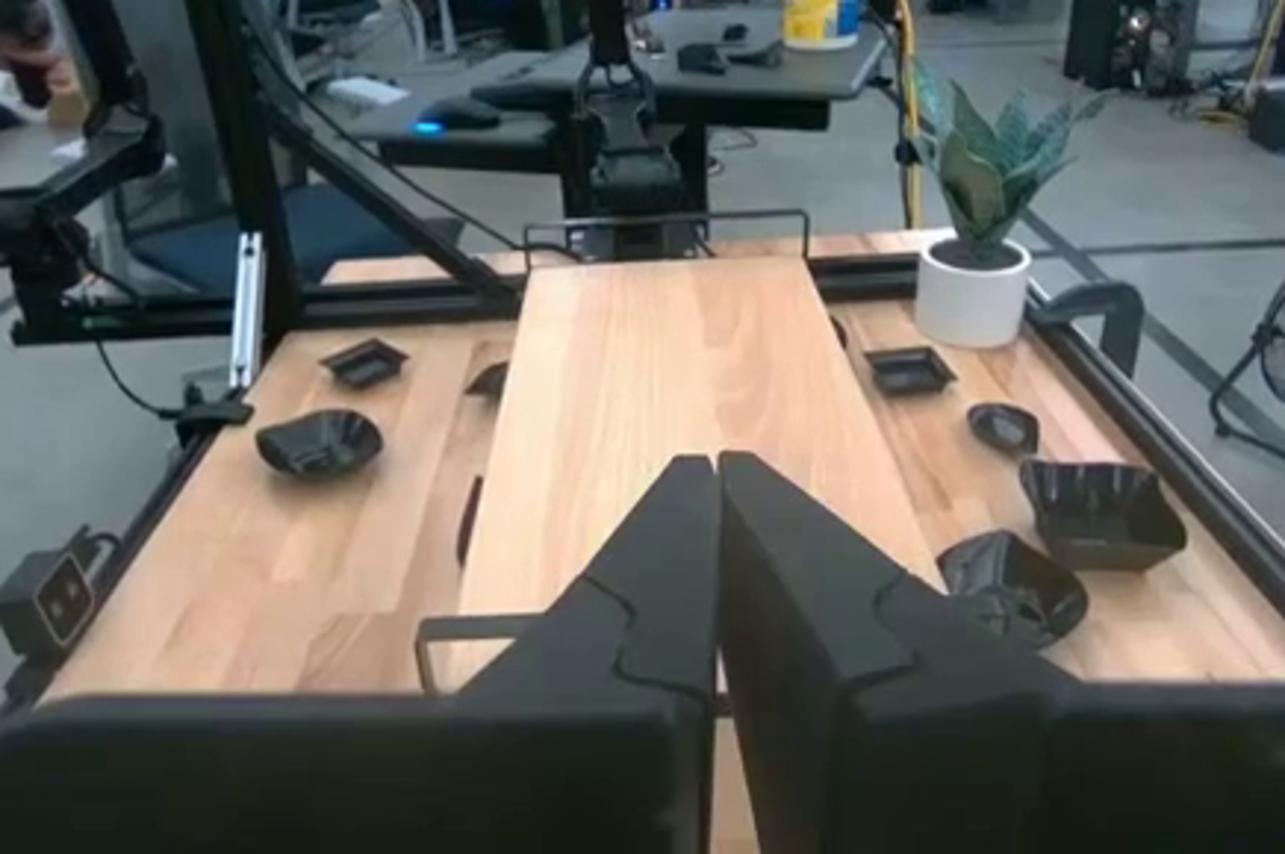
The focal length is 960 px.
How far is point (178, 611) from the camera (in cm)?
60.2
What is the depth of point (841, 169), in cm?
361.6
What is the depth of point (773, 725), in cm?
8.0
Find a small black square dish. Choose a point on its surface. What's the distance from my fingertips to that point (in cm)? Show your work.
Where the fingertips would meet: at (722, 494), depth ≈ 10.9 cm
Small black square dish: at (1112, 528), depth ≈ 58.4 cm
Ahead = object depth - fingertip depth = 58.4 - 10.9 = 47.5 cm
Right of the fingertips ≈ 28.7 cm
Down from the fingertips ≈ 10.3 cm
Distance = sqrt(ahead^2 + right^2 + down^2) = sqrt(47.5^2 + 28.7^2 + 10.3^2) = 56.4 cm
